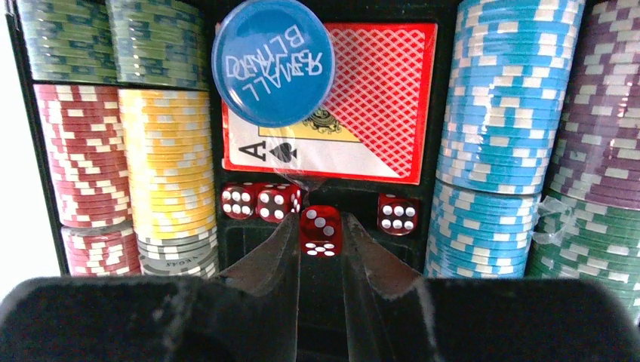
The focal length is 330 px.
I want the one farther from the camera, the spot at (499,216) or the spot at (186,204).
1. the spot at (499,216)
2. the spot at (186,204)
2.
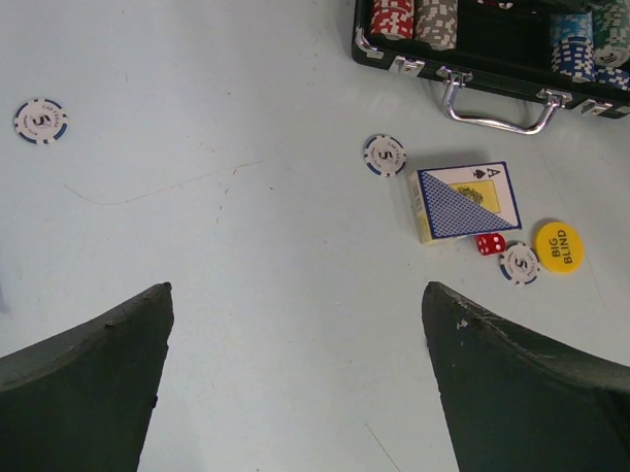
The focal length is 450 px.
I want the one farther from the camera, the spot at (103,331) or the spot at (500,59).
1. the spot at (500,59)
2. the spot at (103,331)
1.
